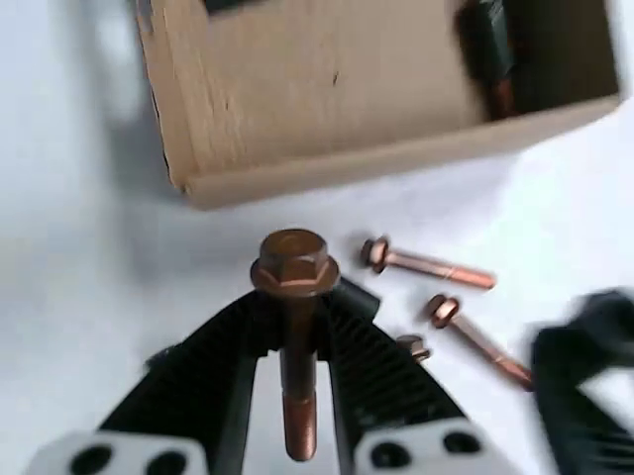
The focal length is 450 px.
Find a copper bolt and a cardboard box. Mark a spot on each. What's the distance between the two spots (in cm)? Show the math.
Copper bolt: at (441, 311), depth ≈ 23.6 cm
Cardboard box: at (284, 96), depth ≈ 23.8 cm
Difference across the image ≈ 14.1 cm
Depth difference = 23.8 − 23.6 = 0.2 cm
Total distance = √(difference across the image² + depth difference²) = √(14.1² + 0.2²) = 14.1 cm
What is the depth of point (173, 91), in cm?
21.4
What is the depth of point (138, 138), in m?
0.228
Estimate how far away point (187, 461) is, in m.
0.070
